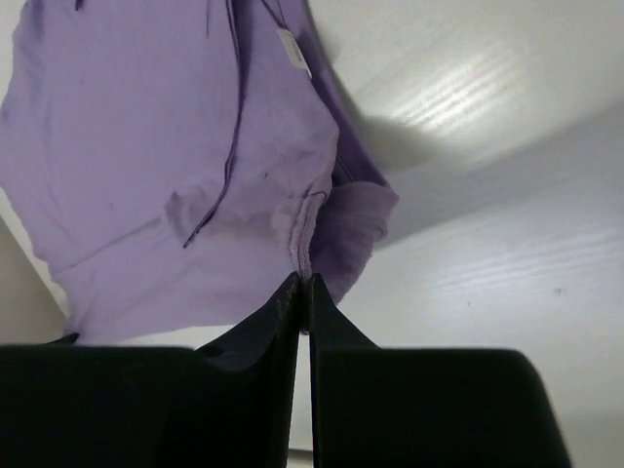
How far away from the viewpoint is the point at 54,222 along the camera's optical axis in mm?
525

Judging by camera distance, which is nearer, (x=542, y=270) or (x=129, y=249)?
(x=542, y=270)

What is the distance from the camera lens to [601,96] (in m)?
0.147

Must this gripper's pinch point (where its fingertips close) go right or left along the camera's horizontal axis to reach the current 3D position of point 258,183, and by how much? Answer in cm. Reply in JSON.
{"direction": "left", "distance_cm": 3.6}

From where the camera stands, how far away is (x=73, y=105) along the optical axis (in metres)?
0.374

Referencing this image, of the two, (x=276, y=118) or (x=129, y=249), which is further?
(x=129, y=249)

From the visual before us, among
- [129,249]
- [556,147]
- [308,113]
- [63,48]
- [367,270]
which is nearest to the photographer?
[556,147]

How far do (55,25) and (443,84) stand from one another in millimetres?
353

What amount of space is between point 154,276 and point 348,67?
31.5 centimetres

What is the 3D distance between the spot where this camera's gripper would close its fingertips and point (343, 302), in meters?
0.130

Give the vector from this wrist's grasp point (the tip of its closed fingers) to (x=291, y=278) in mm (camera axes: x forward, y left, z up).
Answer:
(-11, 5, 2)

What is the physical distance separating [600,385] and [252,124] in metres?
0.243

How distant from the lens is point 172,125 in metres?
0.296

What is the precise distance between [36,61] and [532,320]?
0.488m

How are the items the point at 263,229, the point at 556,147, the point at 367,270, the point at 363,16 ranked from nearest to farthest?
the point at 556,147 → the point at 363,16 → the point at 367,270 → the point at 263,229

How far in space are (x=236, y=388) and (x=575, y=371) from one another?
0.215 m

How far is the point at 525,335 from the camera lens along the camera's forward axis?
205mm

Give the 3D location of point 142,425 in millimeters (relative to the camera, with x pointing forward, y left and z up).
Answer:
(30, 14, -15)

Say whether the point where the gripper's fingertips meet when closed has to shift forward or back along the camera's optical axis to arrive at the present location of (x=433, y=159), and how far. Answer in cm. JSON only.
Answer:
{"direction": "forward", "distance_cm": 4.6}

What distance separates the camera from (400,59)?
0.184m

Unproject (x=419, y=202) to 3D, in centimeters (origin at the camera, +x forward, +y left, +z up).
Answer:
(20.9, -5.4, 1.6)

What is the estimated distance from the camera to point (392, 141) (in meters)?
0.203

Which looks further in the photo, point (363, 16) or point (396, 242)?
point (396, 242)

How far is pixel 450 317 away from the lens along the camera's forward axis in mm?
228

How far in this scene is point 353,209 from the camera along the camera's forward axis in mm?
216

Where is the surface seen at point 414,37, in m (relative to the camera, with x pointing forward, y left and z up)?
(0.177, -0.044, 0.090)

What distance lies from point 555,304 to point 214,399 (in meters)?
0.197
